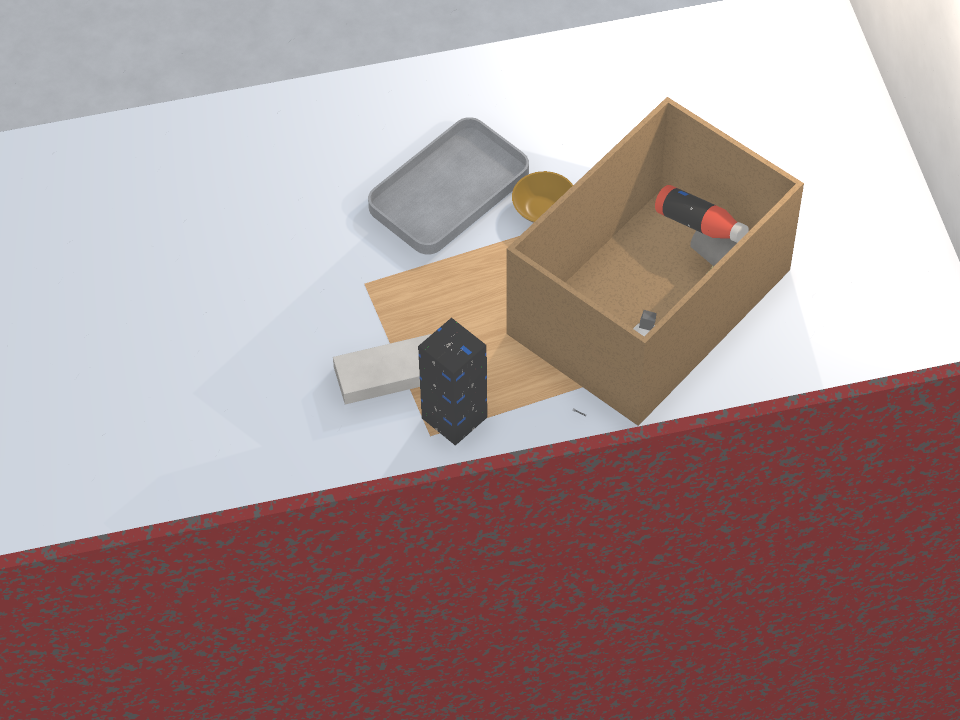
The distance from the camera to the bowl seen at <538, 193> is 3.99m.
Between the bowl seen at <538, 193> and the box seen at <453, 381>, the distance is 0.52m.
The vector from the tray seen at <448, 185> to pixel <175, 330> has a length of 0.50m.
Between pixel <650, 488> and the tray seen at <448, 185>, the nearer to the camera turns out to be pixel <650, 488>.
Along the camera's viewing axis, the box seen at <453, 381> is 3.59m out.
